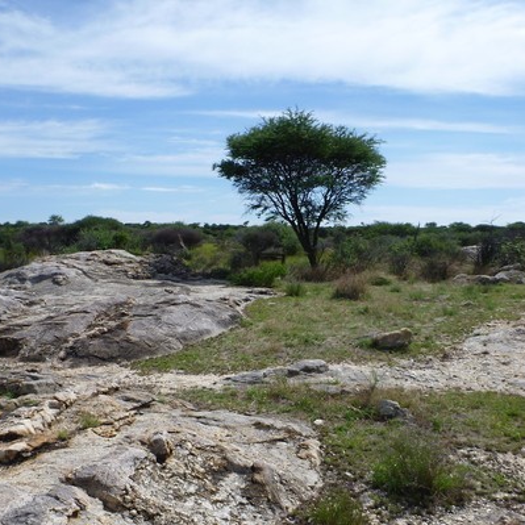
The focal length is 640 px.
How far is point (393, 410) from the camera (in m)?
7.547
